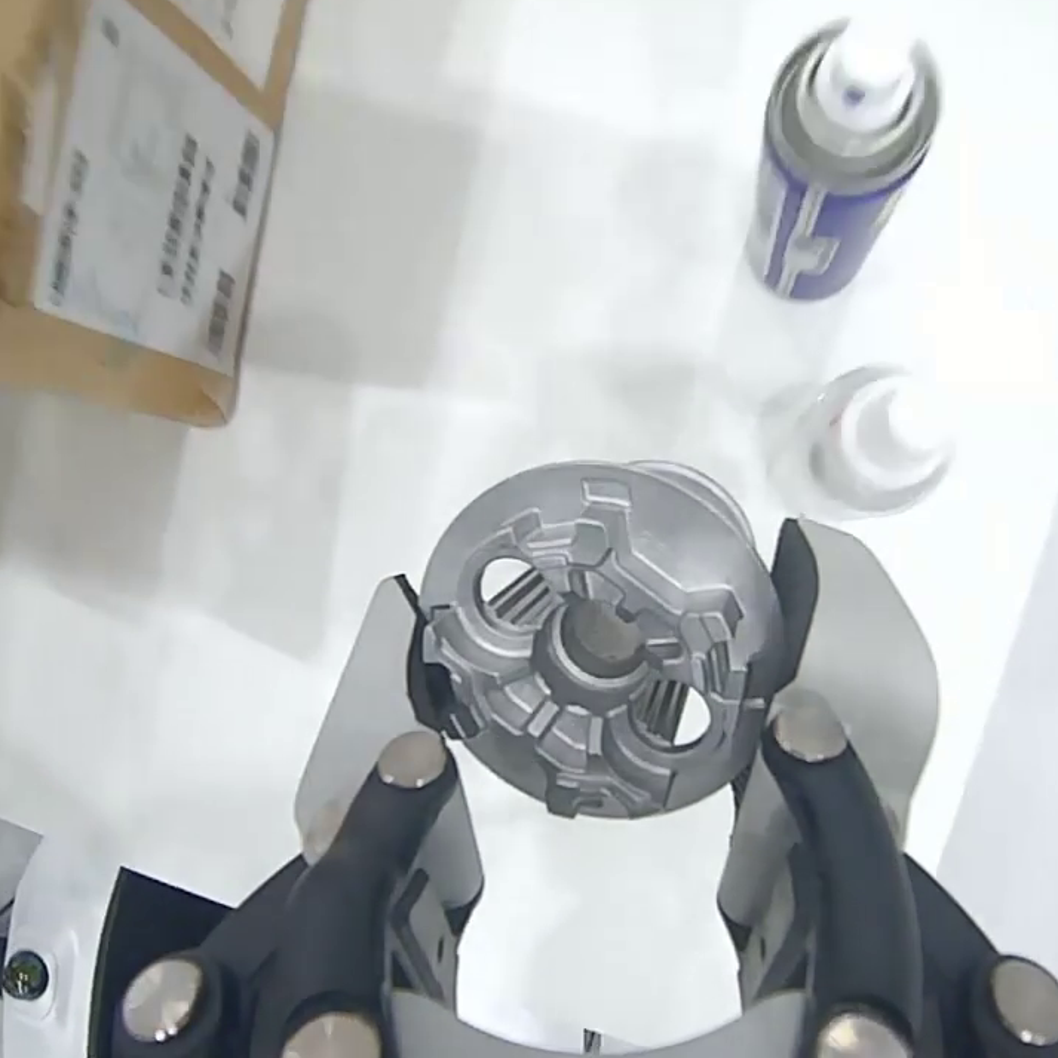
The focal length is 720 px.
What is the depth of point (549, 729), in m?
0.113
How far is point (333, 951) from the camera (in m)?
0.067
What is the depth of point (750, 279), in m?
0.278
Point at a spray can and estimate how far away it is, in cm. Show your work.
Location: (836, 166)
Opposite edges: (761, 138), (904, 186)
Span in the image = √((904 − 761)² + (186 − 138)²) = 151 px
Actual span ≈ 4.0 cm
Depth = focal length × actual span / span in the image = 720 × 4.0 / 151 = 19.1 cm
